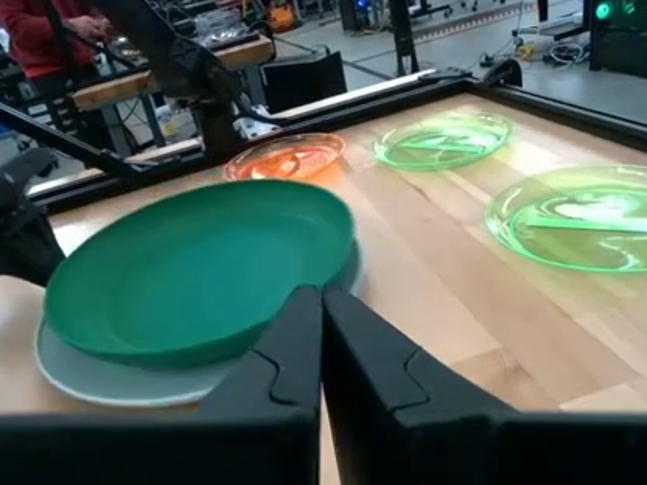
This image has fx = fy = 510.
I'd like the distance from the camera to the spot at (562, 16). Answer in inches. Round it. about 153 inches
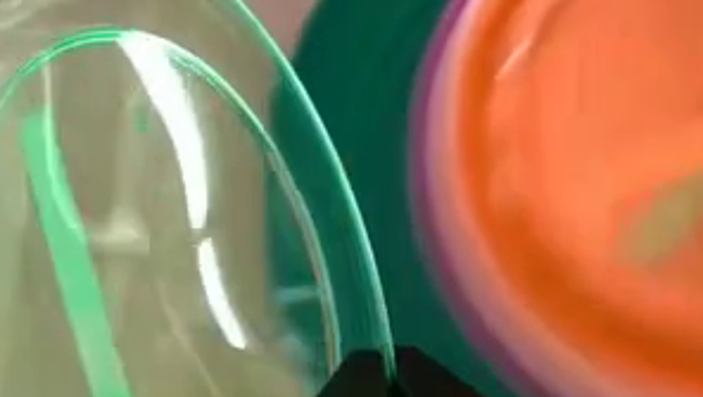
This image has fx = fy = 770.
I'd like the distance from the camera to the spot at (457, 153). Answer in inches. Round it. about 9 inches
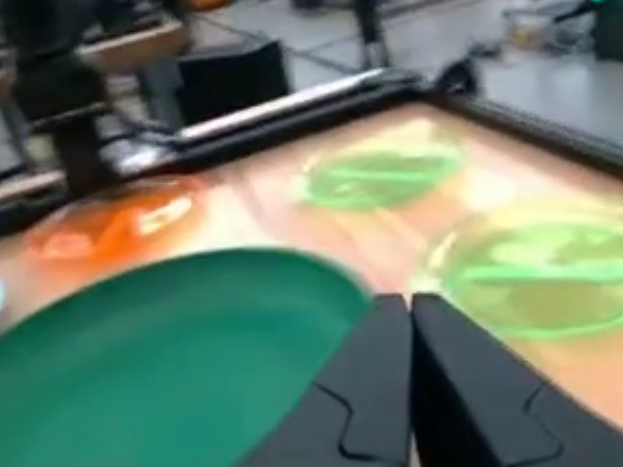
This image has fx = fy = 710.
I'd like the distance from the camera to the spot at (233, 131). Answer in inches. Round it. about 31 inches
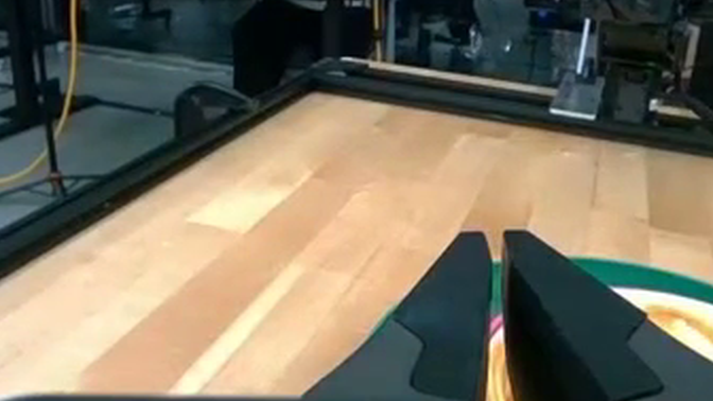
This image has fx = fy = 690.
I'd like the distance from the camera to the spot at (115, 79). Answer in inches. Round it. about 133 inches
